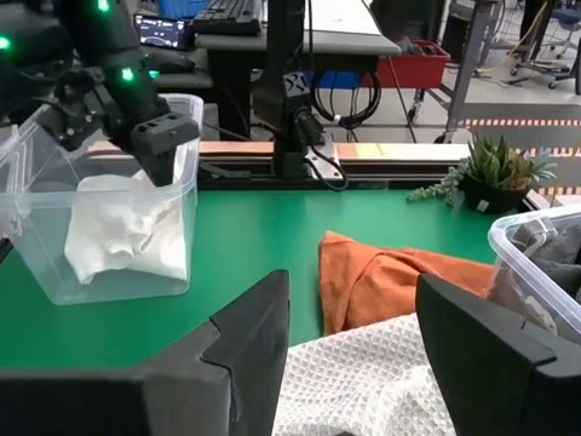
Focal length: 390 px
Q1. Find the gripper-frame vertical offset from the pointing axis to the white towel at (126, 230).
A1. Down by 8.1 cm.

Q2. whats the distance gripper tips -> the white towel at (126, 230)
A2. 31.3 cm.

